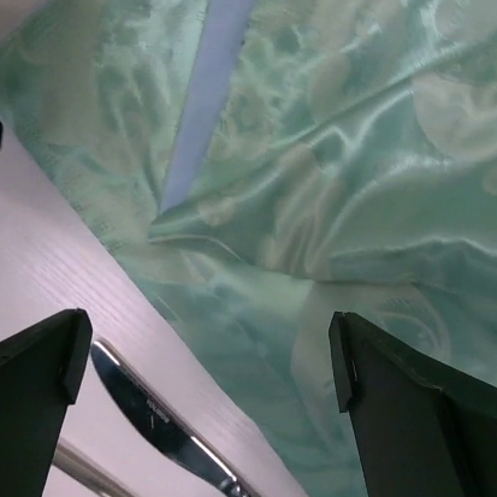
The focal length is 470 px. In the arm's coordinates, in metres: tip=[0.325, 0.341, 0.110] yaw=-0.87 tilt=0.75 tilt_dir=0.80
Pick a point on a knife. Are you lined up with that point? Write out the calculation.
Knife: pixel (152, 418)
Where the gripper would land if lowered straight down: (230, 279)
Offset right in the picture ≈ -0.044 m
Offset up in the picture ≈ -0.080 m
Picture right, in the arm's axes = (cos(yaw), sin(yaw)) = (cos(-0.87), sin(-0.87)) = (0.645, -0.764)
Picture up, in the arm's axes = (-sin(yaw), cos(yaw)) = (0.764, 0.645)
Move = offset right × picture right + offset up × picture up = -0.044 × (0.645, -0.764) + (-0.080) × (0.764, 0.645) = (-0.089, -0.018) m
New position = tip + move = (0.325, 0.341) + (-0.089, -0.018) = (0.236, 0.323) m
Length of the move = √((-0.089)² + (-0.018)²) = 0.091 m
Lined up (within 0.02 m)? 0.091 ≥ 0.02, so no
